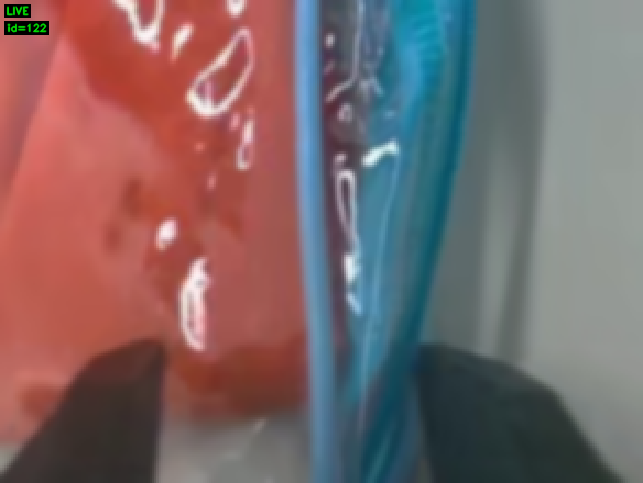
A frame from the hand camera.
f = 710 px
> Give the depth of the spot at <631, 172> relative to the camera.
10.9 centimeters.
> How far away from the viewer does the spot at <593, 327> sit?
10.7 centimeters.
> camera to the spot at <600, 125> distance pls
11.2 centimeters.
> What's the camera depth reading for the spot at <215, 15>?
11.6 centimeters.
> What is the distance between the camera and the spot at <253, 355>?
10.8 centimeters.
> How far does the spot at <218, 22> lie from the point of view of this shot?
11.6 centimeters.
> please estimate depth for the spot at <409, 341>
10.7 centimeters.
